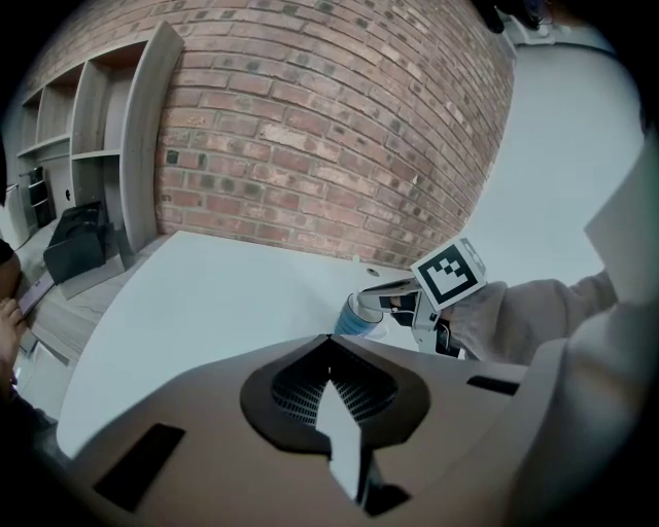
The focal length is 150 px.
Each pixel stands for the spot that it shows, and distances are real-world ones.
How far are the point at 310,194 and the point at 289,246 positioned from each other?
19.4 cm

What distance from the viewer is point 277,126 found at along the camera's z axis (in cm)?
32.3

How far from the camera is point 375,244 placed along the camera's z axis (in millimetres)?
638

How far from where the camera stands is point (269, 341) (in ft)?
0.868

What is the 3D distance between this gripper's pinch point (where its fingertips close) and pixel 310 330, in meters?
0.236

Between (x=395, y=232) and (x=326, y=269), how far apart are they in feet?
1.125

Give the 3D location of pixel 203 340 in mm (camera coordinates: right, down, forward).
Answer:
(-215, 134, 208)

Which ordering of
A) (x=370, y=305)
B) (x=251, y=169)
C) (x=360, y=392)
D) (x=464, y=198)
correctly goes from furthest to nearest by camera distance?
(x=464, y=198) → (x=251, y=169) → (x=370, y=305) → (x=360, y=392)

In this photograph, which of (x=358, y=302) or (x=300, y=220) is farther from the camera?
(x=300, y=220)

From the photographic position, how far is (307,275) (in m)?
0.470

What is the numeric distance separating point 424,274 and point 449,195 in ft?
2.270

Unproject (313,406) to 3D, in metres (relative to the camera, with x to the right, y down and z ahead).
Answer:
(-0.010, 0.094, 0.080)

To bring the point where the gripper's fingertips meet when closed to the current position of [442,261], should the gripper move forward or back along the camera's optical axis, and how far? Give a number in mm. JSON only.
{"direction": "forward", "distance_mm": 51}

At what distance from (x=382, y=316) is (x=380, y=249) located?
438 mm

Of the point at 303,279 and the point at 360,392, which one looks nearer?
the point at 360,392

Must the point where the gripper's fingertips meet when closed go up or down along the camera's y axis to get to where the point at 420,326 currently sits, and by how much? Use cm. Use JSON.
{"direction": "down", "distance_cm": 3.3}

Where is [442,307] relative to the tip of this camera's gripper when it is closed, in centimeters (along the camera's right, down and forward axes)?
(12.2, -0.2, 4.3)

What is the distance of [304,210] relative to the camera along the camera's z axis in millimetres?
481

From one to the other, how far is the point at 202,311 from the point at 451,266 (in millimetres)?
410

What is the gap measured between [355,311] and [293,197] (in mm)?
372

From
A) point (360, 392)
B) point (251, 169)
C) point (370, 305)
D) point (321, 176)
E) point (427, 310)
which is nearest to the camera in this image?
point (360, 392)

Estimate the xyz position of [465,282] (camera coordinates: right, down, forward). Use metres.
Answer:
(0.154, 0.023, 0.142)

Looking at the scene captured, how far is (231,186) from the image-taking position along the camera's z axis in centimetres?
38.0

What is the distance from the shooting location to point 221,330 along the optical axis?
0.781 feet

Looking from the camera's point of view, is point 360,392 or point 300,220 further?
point 300,220

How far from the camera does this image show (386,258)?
704 millimetres

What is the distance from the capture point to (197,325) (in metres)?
0.221
